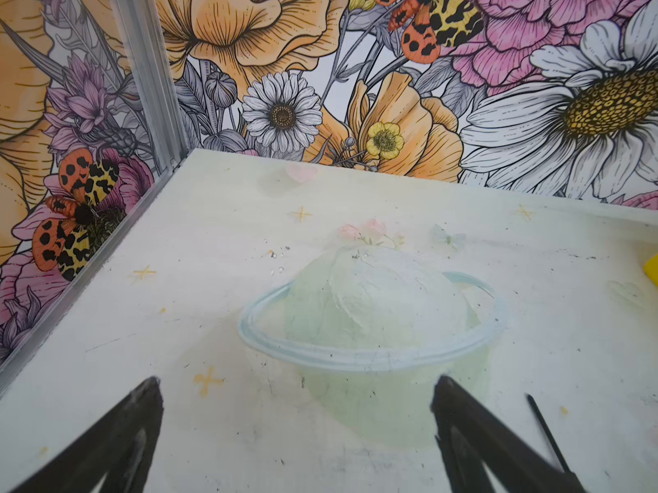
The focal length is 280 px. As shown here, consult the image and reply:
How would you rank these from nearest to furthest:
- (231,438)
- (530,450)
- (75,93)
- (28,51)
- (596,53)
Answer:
(530,450)
(231,438)
(28,51)
(75,93)
(596,53)

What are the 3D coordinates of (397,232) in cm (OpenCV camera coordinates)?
(8.6, -1.8, 37.2)

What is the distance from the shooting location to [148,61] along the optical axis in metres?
0.362

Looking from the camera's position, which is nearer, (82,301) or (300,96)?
(82,301)

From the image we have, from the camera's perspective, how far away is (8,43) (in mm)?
205

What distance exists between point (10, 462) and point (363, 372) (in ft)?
0.848

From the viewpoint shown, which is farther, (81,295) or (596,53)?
(596,53)

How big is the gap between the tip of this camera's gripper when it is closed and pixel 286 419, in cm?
14.4

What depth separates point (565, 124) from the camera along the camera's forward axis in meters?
0.424

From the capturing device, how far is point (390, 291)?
0.310 metres

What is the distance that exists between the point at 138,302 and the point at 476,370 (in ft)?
1.058

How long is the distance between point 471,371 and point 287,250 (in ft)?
0.693

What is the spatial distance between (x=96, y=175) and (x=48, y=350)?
0.205 meters

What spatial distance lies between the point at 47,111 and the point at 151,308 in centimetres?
21.5

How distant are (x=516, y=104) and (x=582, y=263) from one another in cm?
21.2

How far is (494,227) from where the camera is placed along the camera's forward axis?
404 mm

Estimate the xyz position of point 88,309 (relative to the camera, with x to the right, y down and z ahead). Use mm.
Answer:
(-231, 57, 244)

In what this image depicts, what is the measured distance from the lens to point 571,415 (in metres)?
0.252

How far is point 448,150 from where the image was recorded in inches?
18.02

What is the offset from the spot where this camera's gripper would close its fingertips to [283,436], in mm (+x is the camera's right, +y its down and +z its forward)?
(-24, 83, 112)

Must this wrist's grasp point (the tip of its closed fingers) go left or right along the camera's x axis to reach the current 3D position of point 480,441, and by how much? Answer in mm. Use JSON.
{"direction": "right", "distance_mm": 51}

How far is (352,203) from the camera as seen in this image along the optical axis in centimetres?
40.1

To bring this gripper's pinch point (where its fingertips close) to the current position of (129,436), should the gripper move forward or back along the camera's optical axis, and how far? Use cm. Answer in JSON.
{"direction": "back", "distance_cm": 2.3}

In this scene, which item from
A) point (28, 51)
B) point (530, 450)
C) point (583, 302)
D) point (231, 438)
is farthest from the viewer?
point (583, 302)

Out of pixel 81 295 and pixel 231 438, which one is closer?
pixel 231 438

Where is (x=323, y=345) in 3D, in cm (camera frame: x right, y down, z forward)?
(-0.6, 8.4, 25.8)

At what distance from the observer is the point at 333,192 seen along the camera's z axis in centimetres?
41.3
